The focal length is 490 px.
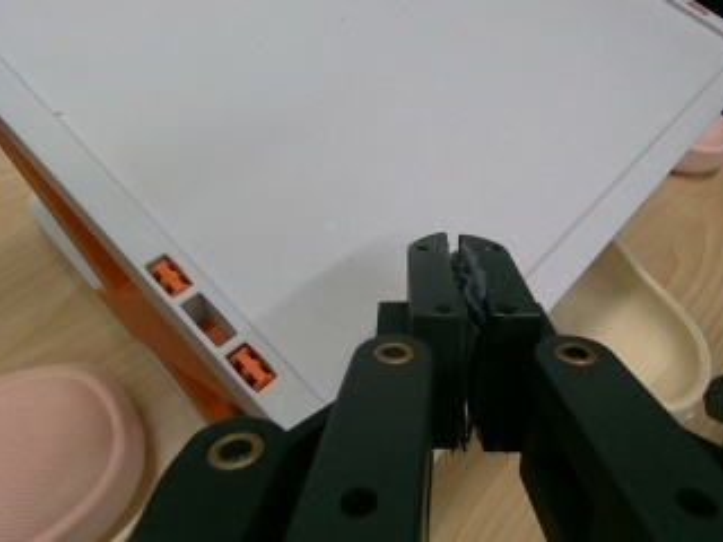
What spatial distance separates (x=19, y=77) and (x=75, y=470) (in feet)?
0.55

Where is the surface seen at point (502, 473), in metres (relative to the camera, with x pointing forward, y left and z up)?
(0.257, -0.076, -0.109)

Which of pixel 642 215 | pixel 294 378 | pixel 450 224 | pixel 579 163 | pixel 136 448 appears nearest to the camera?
pixel 294 378

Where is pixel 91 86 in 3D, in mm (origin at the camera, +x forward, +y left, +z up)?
(115, 60, 41)

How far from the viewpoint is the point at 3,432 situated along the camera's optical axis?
0.717 feet

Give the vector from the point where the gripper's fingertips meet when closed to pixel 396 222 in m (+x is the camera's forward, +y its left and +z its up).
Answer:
(0.000, 0.012, 0.013)

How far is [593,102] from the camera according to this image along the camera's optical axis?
6.17 inches

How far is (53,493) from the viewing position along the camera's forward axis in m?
0.21

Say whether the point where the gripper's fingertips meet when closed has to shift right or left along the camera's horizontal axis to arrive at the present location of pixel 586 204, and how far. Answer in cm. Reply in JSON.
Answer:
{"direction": "right", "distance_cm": 4.0}

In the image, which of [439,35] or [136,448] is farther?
[136,448]

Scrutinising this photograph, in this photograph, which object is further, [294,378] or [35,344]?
[35,344]

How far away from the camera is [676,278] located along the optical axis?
0.34 m

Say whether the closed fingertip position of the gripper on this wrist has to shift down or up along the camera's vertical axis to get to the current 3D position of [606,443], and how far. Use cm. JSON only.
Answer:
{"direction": "down", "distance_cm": 1.7}

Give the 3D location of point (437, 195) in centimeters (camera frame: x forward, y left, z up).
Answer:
(11.8, -1.9, 1.8)

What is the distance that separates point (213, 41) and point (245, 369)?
96mm

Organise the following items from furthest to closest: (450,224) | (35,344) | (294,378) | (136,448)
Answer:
(35,344)
(136,448)
(450,224)
(294,378)

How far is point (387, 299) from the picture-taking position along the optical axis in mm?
98

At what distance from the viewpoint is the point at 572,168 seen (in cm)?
13.5

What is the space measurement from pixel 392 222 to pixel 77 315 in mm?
234

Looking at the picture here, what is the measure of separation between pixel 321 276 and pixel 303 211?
16mm

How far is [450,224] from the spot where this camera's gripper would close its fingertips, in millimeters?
13

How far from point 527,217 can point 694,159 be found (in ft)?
1.19

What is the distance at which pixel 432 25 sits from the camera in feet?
0.55

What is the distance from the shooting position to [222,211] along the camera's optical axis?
0.336 feet

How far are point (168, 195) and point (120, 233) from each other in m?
0.01

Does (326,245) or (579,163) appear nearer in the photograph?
(326,245)

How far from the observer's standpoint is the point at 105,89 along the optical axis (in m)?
0.12
